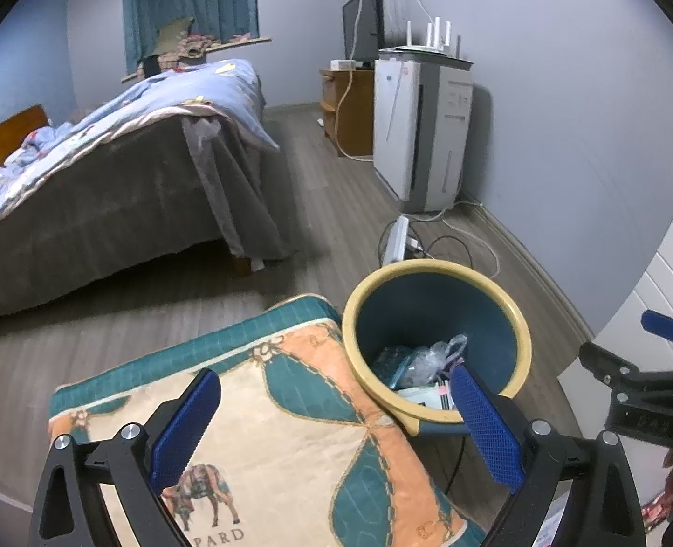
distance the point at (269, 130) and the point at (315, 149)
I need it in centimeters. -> 73.5 cm
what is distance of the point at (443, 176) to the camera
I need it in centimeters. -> 96.8 cm
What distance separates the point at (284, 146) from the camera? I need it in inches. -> 67.3 in
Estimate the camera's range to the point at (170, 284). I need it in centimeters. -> 79.5 cm
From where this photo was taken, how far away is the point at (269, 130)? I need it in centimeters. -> 207.7 cm
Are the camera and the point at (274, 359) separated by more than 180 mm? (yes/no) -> yes
